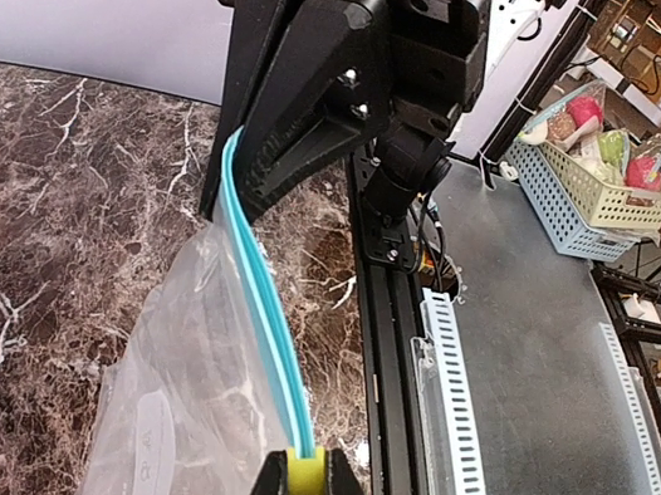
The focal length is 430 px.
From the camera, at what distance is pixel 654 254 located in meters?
2.678

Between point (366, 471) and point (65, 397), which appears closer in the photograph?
point (65, 397)

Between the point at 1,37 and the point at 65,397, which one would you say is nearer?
the point at 65,397

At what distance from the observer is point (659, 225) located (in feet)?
2.110

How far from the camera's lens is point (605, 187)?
58.9 cm

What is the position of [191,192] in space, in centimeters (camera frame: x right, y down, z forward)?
(-15.7, -6.2, 47.0)

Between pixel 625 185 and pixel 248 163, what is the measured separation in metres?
0.710

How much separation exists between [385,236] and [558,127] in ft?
1.488

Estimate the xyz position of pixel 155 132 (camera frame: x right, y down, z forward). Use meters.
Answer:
(-0.225, -0.149, 0.512)

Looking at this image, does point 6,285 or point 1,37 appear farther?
point 1,37

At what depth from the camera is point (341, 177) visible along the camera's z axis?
592mm

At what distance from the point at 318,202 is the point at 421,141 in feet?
0.505

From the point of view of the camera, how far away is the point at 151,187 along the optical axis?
1.482ft

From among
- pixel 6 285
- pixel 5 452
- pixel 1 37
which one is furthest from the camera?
pixel 1 37

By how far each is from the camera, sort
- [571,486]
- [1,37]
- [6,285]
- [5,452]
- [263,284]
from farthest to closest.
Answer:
[1,37] → [571,486] → [6,285] → [5,452] → [263,284]

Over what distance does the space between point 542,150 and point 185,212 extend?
2.121 ft

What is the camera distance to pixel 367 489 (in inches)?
12.98

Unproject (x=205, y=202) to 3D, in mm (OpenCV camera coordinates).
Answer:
(-40, -14, 135)

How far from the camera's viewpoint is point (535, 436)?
0.430 metres

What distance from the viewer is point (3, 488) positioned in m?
0.213

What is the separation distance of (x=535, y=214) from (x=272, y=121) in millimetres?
763

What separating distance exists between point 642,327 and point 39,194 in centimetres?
94.3

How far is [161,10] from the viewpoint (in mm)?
534
